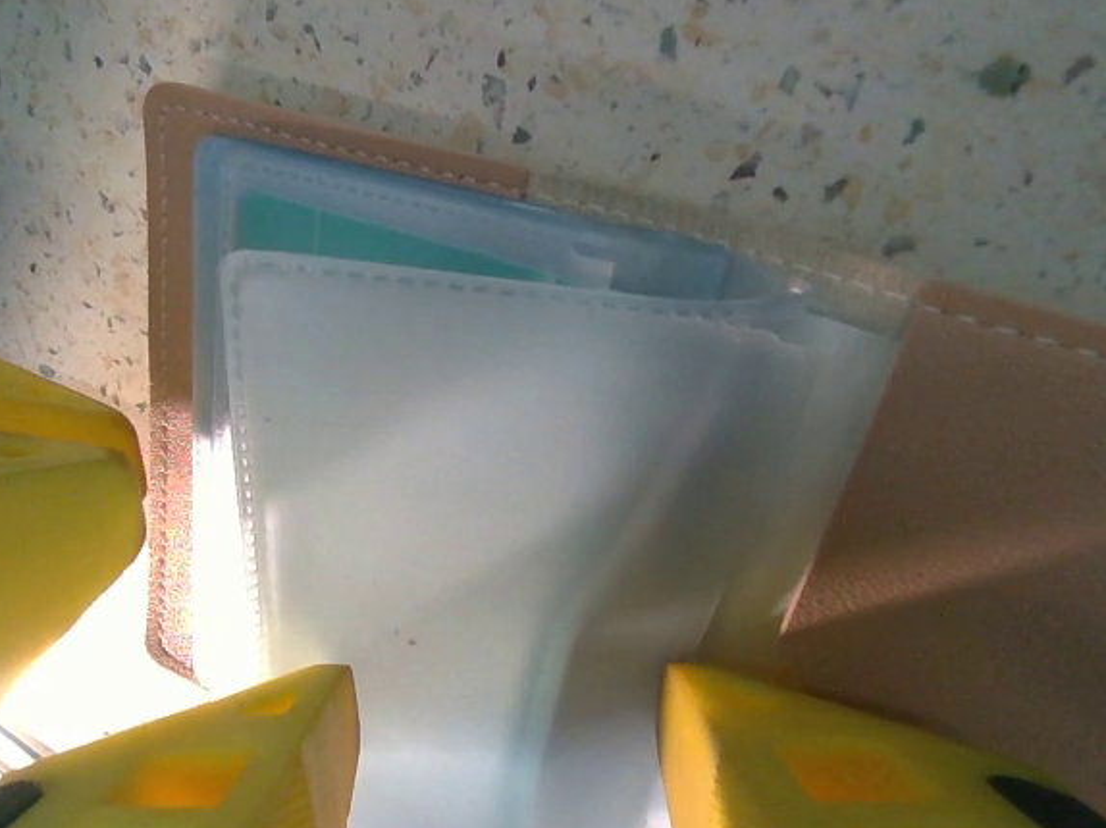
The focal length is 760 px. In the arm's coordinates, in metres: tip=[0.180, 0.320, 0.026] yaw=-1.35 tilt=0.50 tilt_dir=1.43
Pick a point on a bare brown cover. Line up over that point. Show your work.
Bare brown cover: at (948, 613)
Spot straight below the gripper: (536, 666)
Error right in the image ≈ 0.046 m
Error up in the image ≈ 0.017 m
Image right, in the arm's axes = (cos(yaw), sin(yaw)) = (cos(-1.35), sin(-1.35)) = (0.219, -0.976)
Image up, in the arm's axes = (-sin(yaw), cos(yaw)) = (0.976, 0.219)
Move = error right × image right + error up × image up = 0.046 × (0.219, -0.976) + 0.017 × (0.976, 0.219) = (0.027, -0.041) m
Goal = tip + move = (0.180, 0.320) + (0.027, -0.041) = (0.207, 0.279) m
Length of the move = √(0.027² + (-0.041)²) = 0.049 m
Already lined up (within 0.02 m)? 0.049 ≥ 0.02, so no
